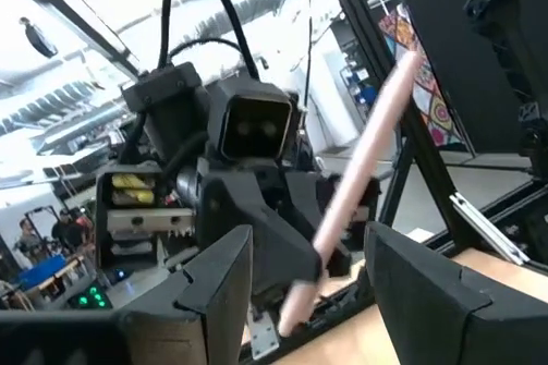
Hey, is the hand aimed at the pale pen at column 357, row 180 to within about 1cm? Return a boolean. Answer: False
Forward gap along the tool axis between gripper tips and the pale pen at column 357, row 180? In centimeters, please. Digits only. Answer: 4.1
